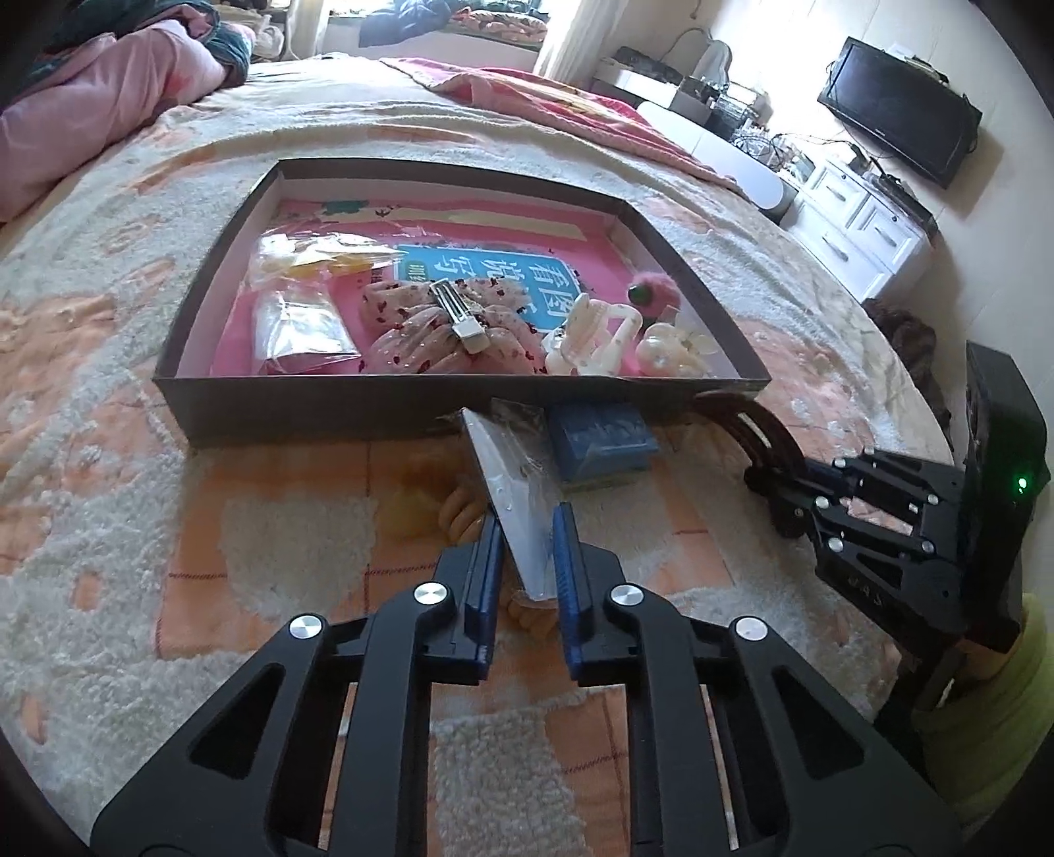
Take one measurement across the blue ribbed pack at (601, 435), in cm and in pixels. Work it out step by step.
True size: about 3.2 cm
Edges: (594, 403), (610, 477)
Apparent size = sqrt((610 - 594)^2 + (477 - 403)^2) = 76 px
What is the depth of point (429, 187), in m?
0.277
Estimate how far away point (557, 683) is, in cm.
11.3
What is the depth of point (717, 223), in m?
0.524
